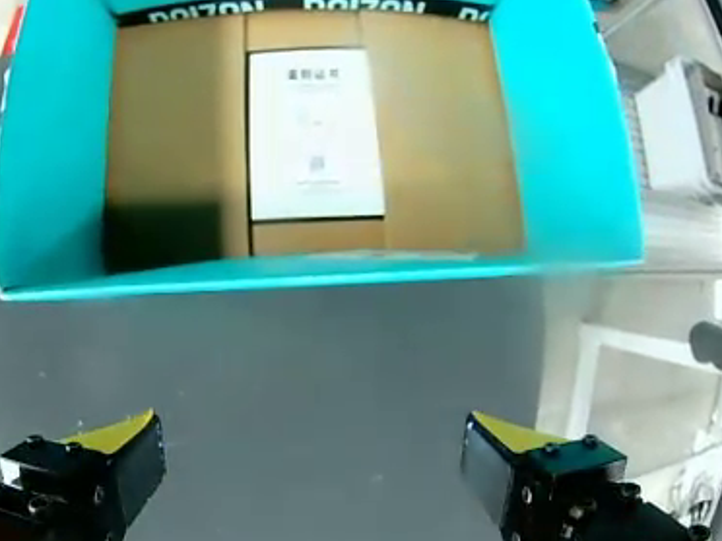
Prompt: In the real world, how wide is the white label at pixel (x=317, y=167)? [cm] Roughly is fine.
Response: 11 cm

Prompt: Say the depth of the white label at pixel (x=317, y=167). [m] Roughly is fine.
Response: 0.35 m

